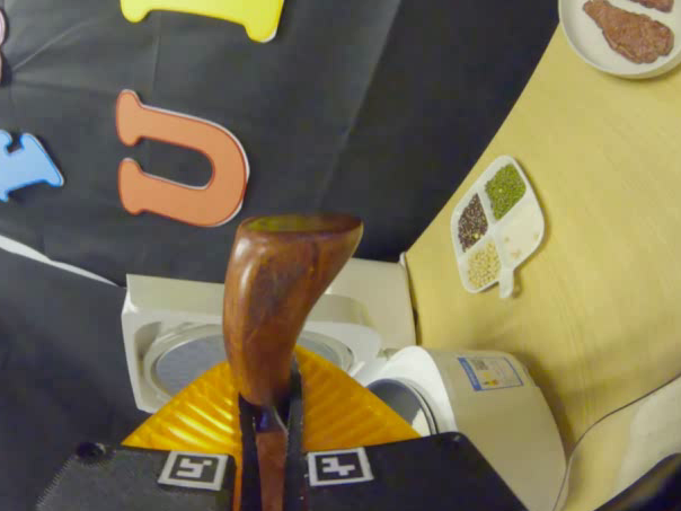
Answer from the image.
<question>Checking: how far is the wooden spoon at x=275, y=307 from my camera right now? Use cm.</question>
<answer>8.4</answer>
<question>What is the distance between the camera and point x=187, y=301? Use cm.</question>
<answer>19.9</answer>
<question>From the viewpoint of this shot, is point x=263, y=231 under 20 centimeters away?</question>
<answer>Yes</answer>
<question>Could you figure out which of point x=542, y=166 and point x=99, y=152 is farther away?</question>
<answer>point x=99, y=152</answer>
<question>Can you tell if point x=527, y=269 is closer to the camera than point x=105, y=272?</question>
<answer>Yes</answer>
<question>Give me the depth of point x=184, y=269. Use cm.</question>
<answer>79.7</answer>
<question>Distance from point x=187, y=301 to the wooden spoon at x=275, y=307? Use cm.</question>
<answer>13.8</answer>
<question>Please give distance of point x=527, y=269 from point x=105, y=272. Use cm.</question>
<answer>92.5</answer>
